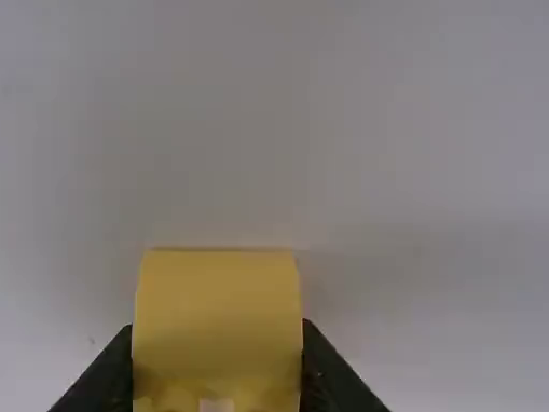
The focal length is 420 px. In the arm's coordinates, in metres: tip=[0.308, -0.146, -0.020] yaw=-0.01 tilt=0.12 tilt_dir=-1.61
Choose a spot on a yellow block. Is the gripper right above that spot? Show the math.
Yellow block: at (217, 303)
Spot straight below the gripper: (217, 345)
Error right in the image ≈ 0.000 m
Error up in the image ≈ 0.019 m
Image right, in the arm's axes = (cos(yaw), sin(yaw)) = (cos(-0.01), sin(-0.01)) = (1.000, -0.010)
Image up, in the arm's axes = (-sin(yaw), cos(yaw)) = (0.010, 1.000)
Move = error right × image right + error up × image up = 0.000 × (1.000, -0.010) + 0.019 × (0.010, 1.000) = (0.000, 0.019) m
New position = tip + move = (0.308, -0.146) + (0.000, 0.019) = (0.308, -0.127) m
Distance to move = √(0.000² + 0.019²) = 0.019 m
Lined up (within 0.02 m)? 0.019 < 0.02, so yes
